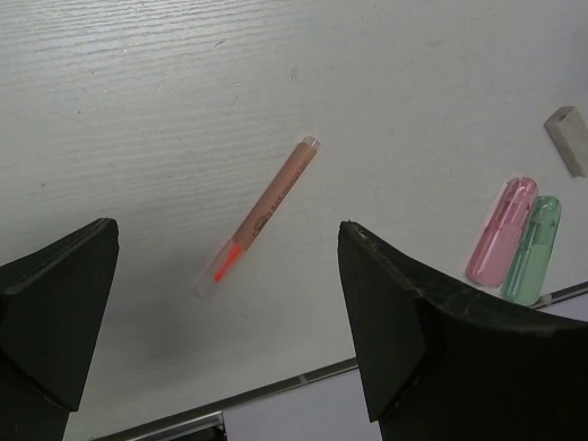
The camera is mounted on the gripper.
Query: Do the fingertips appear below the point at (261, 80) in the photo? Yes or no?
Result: Yes.
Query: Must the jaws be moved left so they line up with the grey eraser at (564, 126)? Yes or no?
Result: No.
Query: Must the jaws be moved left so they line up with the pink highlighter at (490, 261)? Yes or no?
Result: No.
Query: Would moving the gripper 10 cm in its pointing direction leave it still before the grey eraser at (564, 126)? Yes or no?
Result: Yes.
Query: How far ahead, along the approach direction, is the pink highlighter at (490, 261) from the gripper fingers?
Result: 79 mm.
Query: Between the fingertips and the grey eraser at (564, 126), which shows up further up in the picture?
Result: The grey eraser at (564, 126).
